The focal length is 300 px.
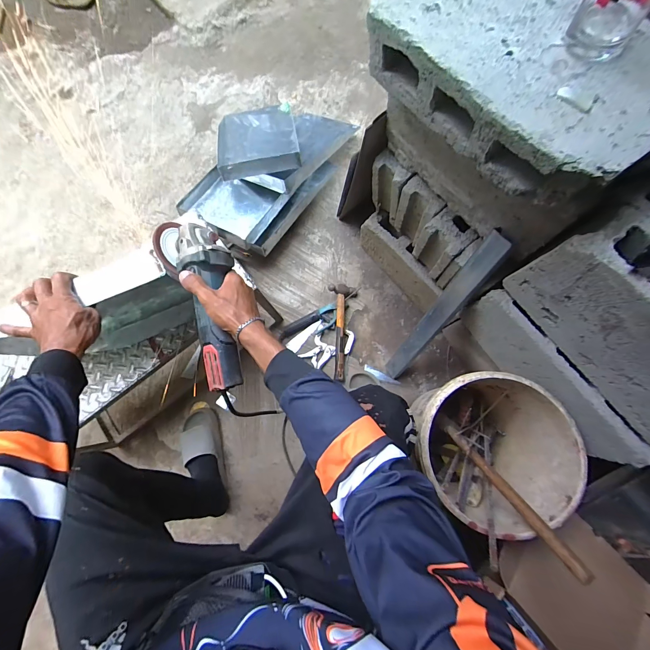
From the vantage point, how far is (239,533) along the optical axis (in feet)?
2.99

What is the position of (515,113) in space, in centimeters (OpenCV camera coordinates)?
(21.9, -24.4, 34.3)

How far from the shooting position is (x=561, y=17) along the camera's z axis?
34.9cm

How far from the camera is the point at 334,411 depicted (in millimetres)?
355

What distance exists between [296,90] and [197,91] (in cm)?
44.2

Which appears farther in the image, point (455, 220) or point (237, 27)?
point (237, 27)

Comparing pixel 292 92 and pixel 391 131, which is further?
pixel 292 92

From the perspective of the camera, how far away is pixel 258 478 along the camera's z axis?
3.044 feet

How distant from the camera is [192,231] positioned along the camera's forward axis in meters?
0.47

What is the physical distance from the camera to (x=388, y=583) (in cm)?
22.7

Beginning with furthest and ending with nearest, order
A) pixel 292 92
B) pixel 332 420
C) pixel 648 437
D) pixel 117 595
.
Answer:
pixel 292 92 → pixel 648 437 → pixel 117 595 → pixel 332 420

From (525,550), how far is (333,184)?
122.8 centimetres

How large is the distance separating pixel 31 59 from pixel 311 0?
1.36 meters

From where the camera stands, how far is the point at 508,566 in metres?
0.63

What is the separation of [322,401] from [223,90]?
5.011ft

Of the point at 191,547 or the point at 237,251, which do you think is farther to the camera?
the point at 237,251

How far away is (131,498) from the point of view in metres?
0.55

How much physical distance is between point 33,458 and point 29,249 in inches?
52.67

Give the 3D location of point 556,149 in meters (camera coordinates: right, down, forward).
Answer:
(0.252, -0.191, 0.324)

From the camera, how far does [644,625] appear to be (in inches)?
25.27

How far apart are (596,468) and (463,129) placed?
0.75 metres

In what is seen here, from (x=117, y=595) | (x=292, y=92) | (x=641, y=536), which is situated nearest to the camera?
(x=117, y=595)

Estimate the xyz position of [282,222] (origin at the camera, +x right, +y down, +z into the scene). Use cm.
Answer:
(-14.2, -34.5, 100.4)
